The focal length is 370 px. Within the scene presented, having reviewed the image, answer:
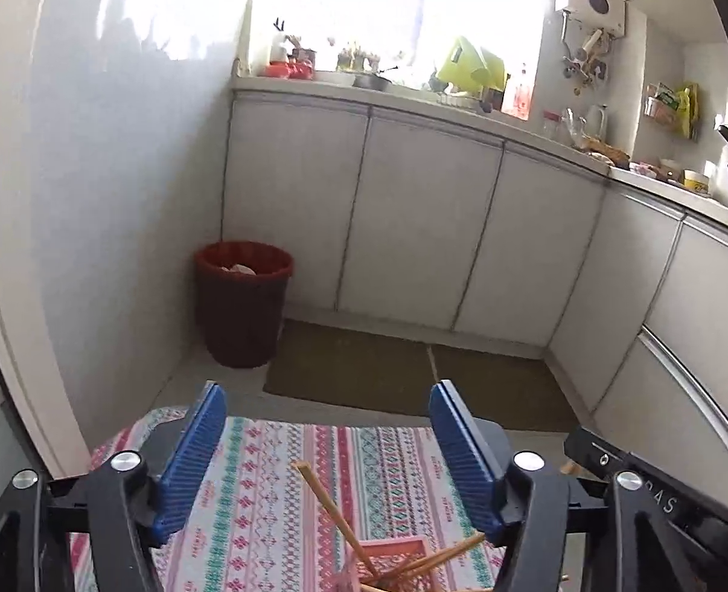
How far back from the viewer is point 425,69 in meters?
1.427

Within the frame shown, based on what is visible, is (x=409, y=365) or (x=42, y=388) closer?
(x=42, y=388)

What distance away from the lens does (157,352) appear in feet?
2.565

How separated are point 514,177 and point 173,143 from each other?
0.931 metres

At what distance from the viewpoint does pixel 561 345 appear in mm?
1204

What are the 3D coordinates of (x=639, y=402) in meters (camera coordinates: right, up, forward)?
(0.733, -0.274, 0.751)

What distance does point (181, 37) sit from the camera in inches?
21.66

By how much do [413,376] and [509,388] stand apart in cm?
34.2

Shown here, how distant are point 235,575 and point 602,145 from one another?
1.590m

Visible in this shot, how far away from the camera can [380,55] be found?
1.392 m

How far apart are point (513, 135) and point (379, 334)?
0.789 metres

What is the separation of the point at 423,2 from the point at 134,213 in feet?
5.060

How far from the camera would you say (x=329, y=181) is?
104.3 cm

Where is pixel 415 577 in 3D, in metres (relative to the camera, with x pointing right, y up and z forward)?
(0.054, -0.259, 0.271)

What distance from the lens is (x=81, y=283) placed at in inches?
17.99

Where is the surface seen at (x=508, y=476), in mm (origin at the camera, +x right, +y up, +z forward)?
(40, -48, 86)

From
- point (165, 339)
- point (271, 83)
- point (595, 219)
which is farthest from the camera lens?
point (595, 219)

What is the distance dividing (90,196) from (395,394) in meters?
0.902

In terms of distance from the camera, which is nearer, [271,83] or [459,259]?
[271,83]

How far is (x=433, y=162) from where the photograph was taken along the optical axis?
1017mm

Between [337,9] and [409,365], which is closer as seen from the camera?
[409,365]

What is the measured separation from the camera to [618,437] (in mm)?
796

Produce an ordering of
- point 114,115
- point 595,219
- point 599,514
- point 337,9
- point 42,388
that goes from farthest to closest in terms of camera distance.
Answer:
point 337,9
point 595,219
point 114,115
point 42,388
point 599,514
